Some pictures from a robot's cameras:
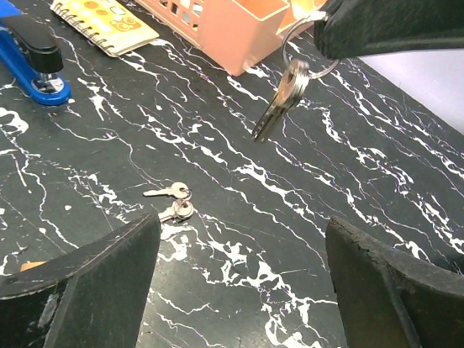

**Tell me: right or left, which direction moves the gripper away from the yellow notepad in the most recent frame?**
right

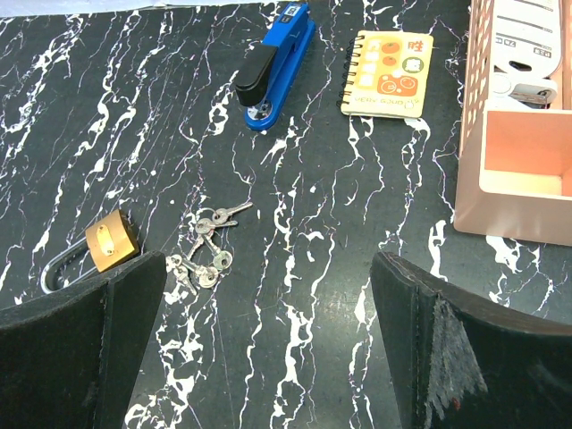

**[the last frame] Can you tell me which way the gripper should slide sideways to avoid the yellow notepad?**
left

